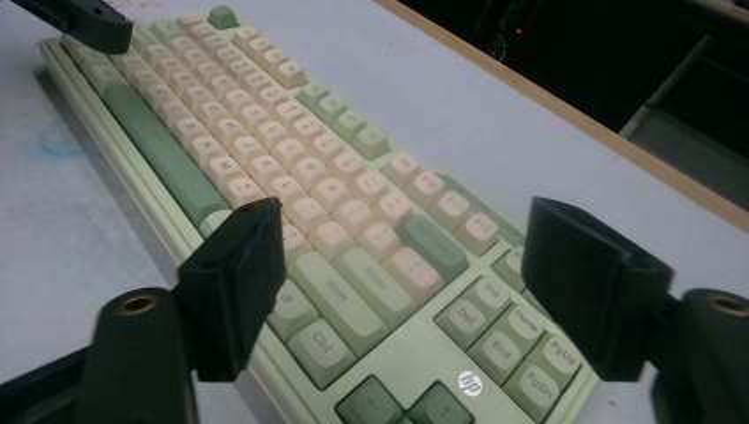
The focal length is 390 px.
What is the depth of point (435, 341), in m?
0.163
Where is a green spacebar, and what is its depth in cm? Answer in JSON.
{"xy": [198, 198], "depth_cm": 18.2}
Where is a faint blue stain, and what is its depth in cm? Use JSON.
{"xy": [59, 143], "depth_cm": 22.1}
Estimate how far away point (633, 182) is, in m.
0.349
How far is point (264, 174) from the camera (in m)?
0.201
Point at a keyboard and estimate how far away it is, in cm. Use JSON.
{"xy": [408, 338], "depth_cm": 16.2}
